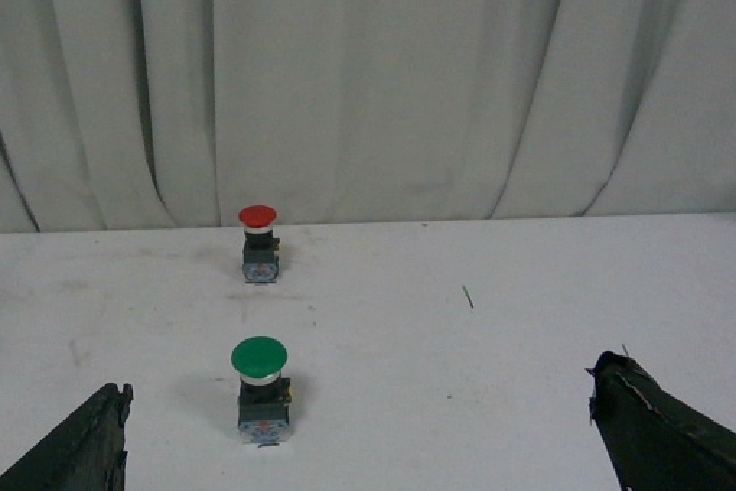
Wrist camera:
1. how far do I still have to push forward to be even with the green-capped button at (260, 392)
0.222 meters.
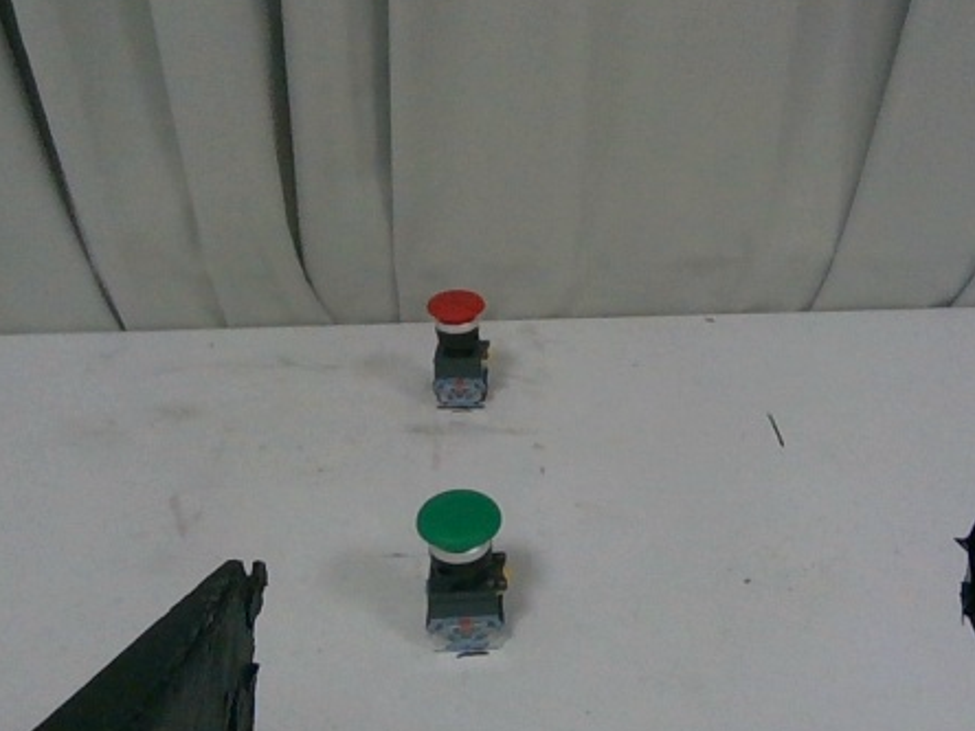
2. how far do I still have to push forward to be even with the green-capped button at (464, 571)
0.222 meters.
